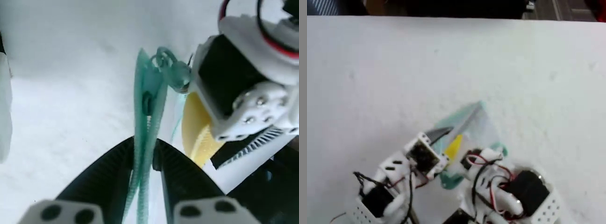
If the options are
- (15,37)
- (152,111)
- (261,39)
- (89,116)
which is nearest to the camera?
(261,39)

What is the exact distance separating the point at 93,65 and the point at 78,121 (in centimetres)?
7.0

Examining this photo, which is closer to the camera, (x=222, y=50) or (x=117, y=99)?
(x=222, y=50)

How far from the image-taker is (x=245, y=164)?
1.543 ft

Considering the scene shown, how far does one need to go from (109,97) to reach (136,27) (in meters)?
0.081

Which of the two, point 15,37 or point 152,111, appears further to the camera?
point 15,37

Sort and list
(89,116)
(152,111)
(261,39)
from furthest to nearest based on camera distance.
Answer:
(89,116)
(152,111)
(261,39)

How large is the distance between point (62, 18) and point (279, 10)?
0.898ft

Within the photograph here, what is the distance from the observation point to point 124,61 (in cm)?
22.6

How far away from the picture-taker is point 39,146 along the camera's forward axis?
9.43 inches

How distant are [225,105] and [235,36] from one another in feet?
0.104

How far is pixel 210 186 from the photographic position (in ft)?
0.299

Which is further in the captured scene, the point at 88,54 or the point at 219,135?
the point at 88,54

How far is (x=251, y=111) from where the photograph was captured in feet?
0.285

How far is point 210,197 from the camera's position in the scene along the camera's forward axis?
8.4 centimetres

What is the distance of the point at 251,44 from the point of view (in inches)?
3.48

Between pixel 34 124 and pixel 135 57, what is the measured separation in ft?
0.423

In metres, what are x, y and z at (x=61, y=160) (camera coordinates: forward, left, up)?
(0.263, 0.115, -0.059)

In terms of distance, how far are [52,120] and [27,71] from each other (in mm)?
59

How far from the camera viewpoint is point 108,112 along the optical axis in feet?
0.825

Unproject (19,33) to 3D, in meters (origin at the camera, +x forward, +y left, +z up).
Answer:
(0.176, 0.112, 0.066)

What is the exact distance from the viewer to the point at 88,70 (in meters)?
0.215

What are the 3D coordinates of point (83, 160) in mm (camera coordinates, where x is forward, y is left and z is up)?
(277, 93, -63)
